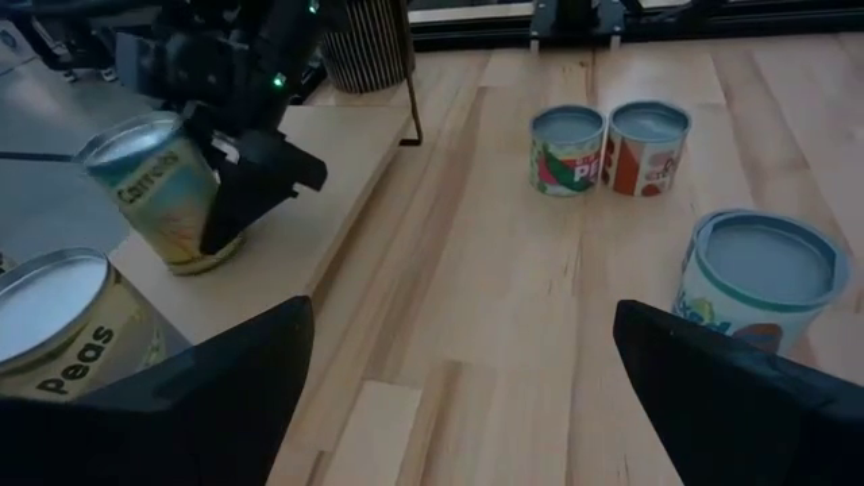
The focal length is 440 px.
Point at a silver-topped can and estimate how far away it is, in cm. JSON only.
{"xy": [569, 126], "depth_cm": 38.5}
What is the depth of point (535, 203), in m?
0.40
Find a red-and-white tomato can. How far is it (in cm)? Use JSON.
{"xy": [650, 123], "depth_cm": 37.1}
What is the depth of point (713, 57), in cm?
54.1
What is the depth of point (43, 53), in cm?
335.6
